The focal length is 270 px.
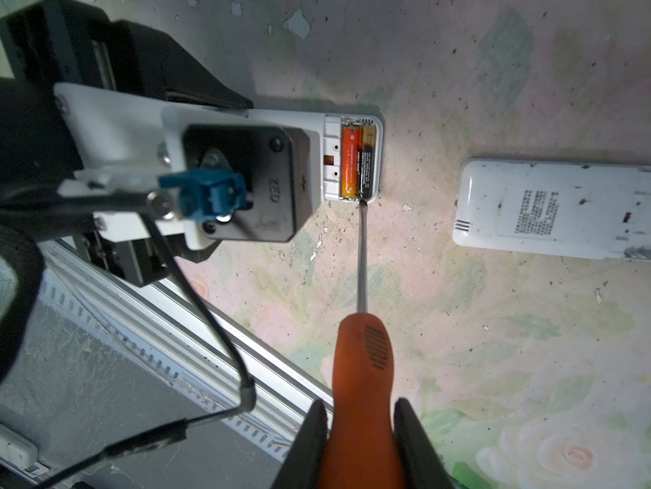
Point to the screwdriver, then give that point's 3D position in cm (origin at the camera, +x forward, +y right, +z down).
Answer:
[361, 368], at (8.7, 1.2, 3.8)

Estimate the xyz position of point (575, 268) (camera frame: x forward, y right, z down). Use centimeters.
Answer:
(17.5, 17.8, 1.6)

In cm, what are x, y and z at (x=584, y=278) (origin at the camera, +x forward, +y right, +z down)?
(17.5, 18.5, 2.2)

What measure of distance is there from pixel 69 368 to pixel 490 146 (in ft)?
1.684

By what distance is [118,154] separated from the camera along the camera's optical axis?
0.364 ft

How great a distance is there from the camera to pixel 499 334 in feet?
0.678

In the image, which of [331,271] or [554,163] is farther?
[331,271]

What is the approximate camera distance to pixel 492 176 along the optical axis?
160mm

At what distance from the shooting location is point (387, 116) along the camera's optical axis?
0.182 m

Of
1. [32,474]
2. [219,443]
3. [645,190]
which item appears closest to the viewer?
[645,190]

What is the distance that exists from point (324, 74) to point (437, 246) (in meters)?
0.136

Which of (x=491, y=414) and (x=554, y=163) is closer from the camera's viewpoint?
(x=554, y=163)

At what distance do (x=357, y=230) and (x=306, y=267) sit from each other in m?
0.054

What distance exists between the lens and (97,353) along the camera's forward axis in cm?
35.1

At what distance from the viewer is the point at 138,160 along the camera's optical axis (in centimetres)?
11.0

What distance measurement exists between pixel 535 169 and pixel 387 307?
0.139 meters

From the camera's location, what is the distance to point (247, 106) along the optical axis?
19.7cm

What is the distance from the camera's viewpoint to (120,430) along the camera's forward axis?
1.314 ft
